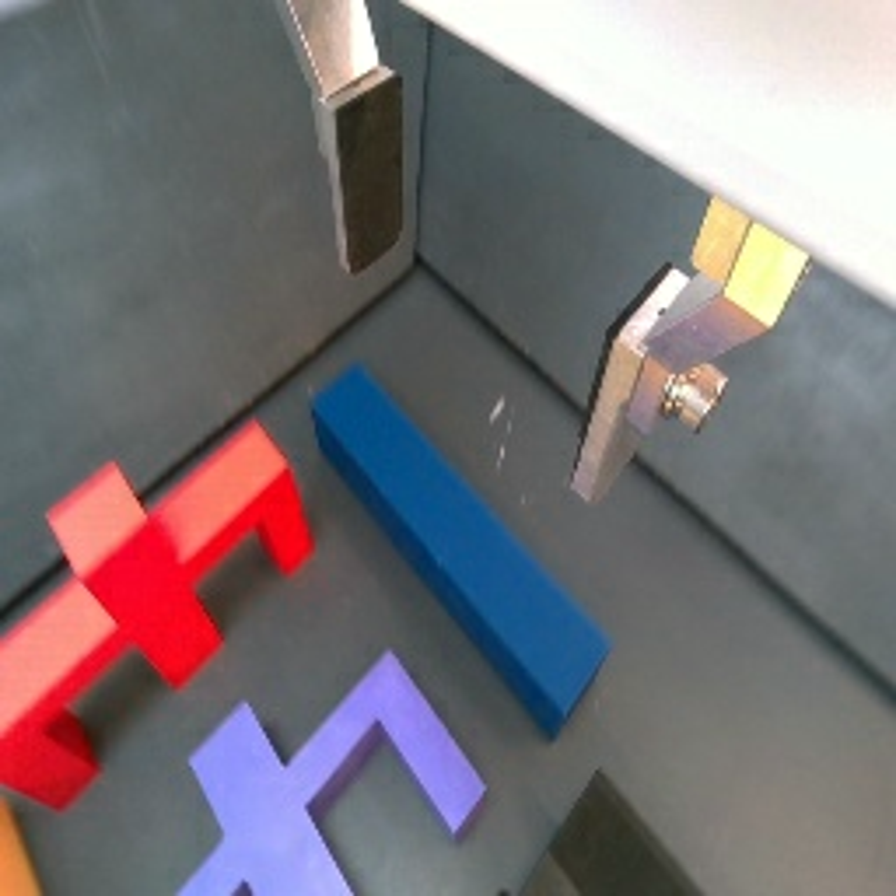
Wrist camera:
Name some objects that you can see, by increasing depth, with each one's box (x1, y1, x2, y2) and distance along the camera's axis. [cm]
- red block: [0, 424, 312, 808], 23.7 cm
- purple block: [182, 651, 486, 896], 24.1 cm
- blue rectangular block: [315, 368, 609, 735], 27.4 cm

